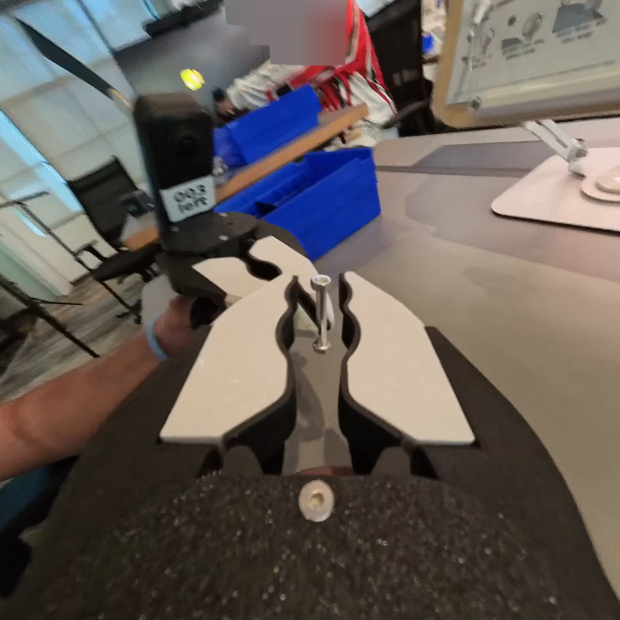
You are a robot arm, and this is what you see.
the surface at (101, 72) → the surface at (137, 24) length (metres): 0.73
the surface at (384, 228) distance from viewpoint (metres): 0.44
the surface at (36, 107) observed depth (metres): 3.53
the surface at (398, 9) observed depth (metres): 1.23
